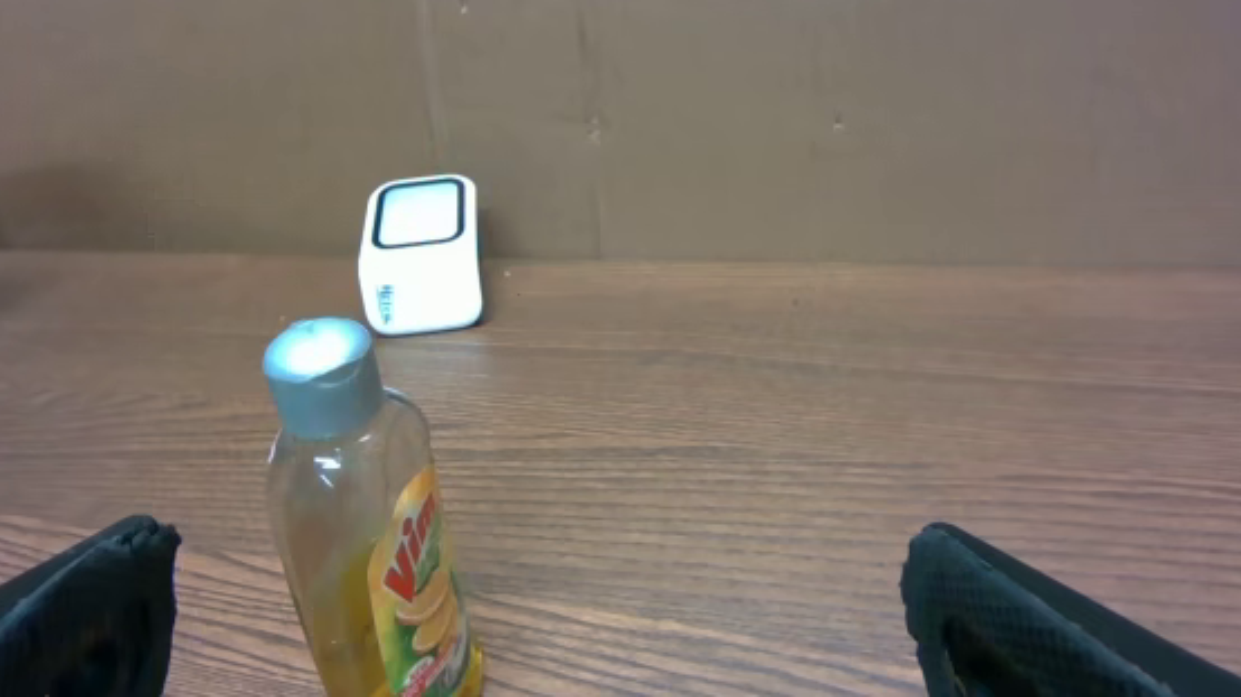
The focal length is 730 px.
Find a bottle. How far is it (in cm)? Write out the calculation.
Pixel: (352, 494)
Edge pixels: (274, 536), (437, 496)
Span in pixels = √((437 - 274)² + (536 - 496)²) = 168 px
Real span ≈ 5.0 cm
Depth = focal length · real span / span in pixels = 730 · 5.0 / 168 = 21.7 cm
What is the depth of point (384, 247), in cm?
55.2
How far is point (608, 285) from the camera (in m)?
0.602
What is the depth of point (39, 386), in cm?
54.2
